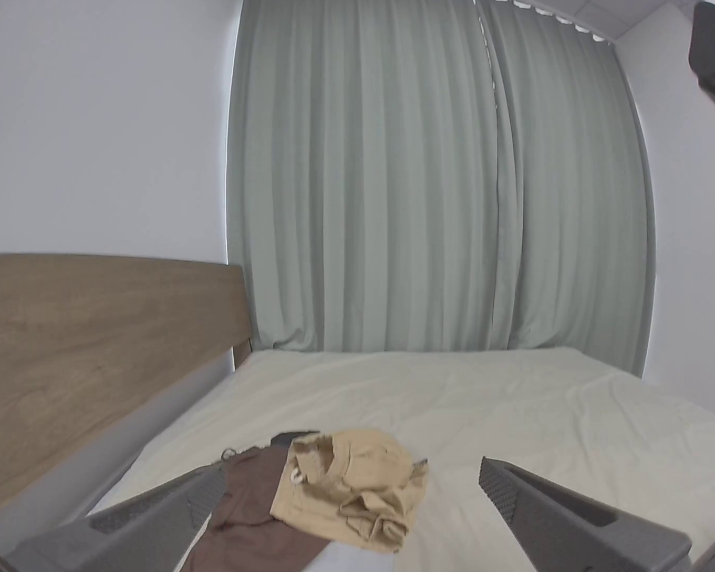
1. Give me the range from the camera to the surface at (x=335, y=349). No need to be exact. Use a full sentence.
The distance between the camera and the surface at (x=335, y=349) comes out to 1.5 meters.
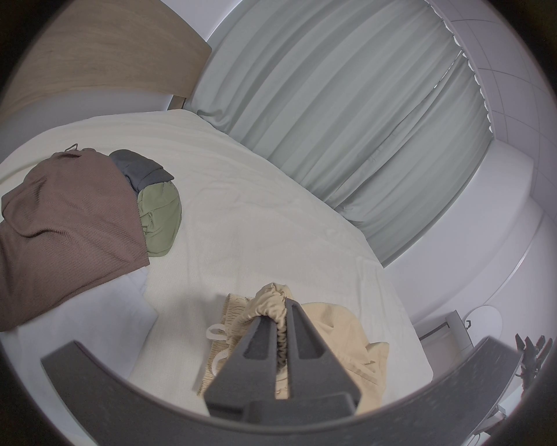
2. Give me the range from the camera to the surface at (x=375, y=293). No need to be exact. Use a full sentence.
The distance between the camera and the surface at (x=375, y=293) comes out to 0.6 meters.
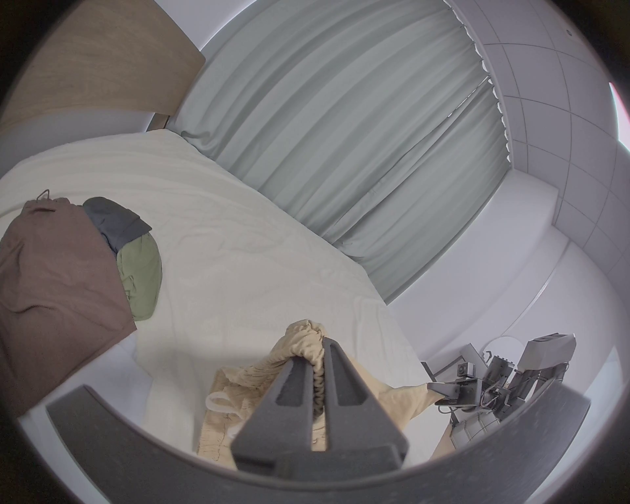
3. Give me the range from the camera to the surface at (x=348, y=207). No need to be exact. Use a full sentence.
The distance between the camera and the surface at (x=348, y=207) comes out to 1.3 meters.
